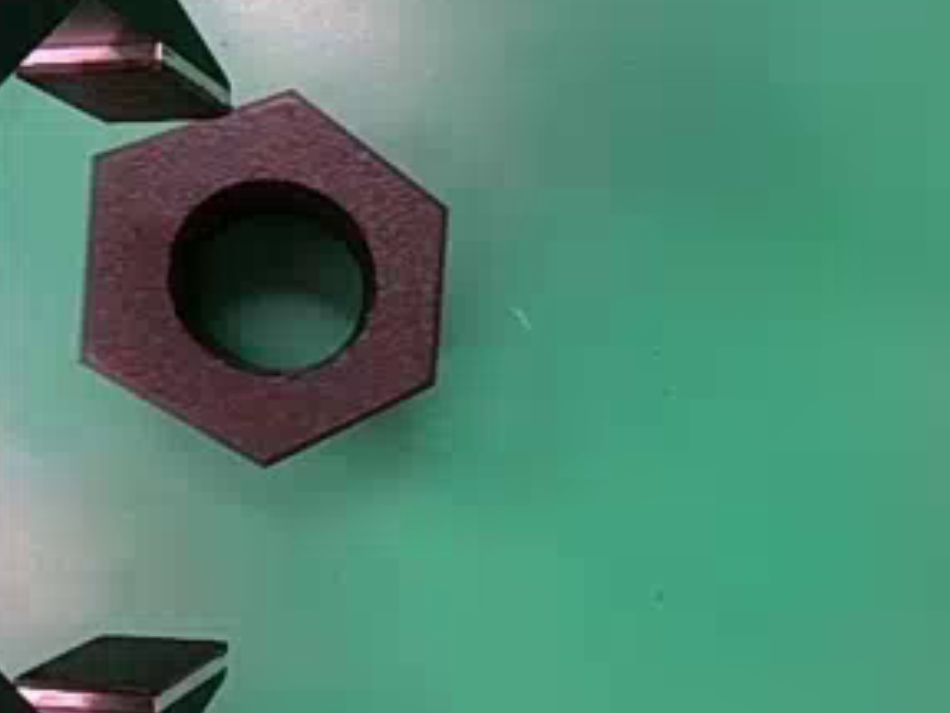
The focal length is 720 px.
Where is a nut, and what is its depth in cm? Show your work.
Location: (272, 150)
Opposite edges: (253, 456), (277, 97)
Apparent size = √((277 - 253)² + (456 - 97)²) = 360 px
Actual size ≈ 9.2 cm
Distance = focal length × actual size / apparent size = 720 × 9.2 / 360 = 18.4 cm
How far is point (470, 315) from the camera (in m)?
0.253
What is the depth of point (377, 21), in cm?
23.7
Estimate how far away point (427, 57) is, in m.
0.243
